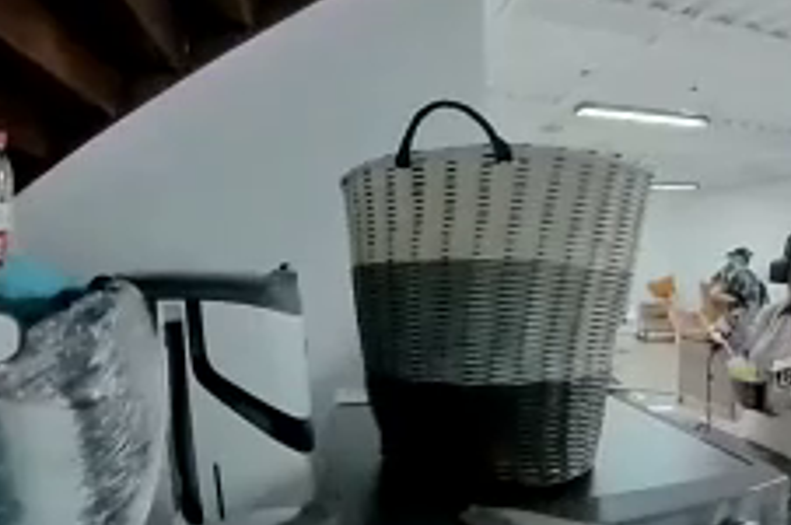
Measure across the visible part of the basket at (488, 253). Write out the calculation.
Physical size ≈ 42.8 cm
Edge pixels: (438, 473), (505, 140)
Apparent size = √((505 − 438)² + (473 − 140)²) = 340 px
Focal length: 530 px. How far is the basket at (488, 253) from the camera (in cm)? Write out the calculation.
Distance = focal length × physical size / apparent size = 530 × 42.8 / 340 = 66.7 cm
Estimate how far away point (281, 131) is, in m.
1.846
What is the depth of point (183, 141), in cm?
178.4
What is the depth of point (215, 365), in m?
1.315
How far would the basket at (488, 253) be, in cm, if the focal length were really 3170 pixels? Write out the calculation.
Distance = focal length × physical size / apparent size = 3170 × 42.8 / 340 = 399.0 cm
